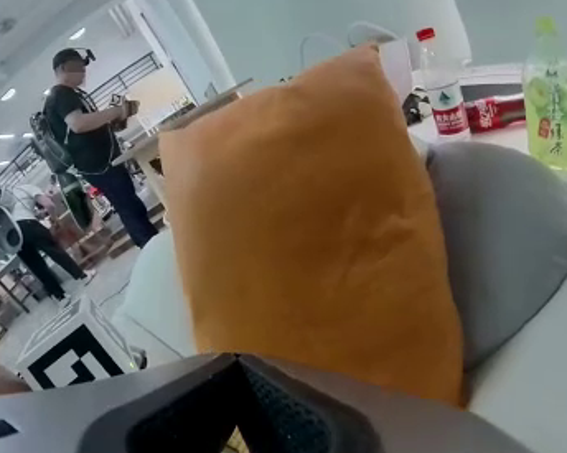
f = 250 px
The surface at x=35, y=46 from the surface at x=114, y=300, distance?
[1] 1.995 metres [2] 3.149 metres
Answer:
[2]
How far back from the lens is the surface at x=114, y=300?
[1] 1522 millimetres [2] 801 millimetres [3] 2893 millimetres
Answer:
[1]
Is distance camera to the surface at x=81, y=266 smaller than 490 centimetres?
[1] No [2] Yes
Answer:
[2]
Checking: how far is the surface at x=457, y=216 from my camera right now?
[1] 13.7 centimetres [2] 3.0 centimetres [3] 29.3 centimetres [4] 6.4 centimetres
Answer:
[3]
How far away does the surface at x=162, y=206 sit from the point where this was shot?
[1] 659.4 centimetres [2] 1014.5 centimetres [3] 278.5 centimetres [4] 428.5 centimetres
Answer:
[3]
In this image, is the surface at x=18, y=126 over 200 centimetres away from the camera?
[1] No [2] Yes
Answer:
[2]
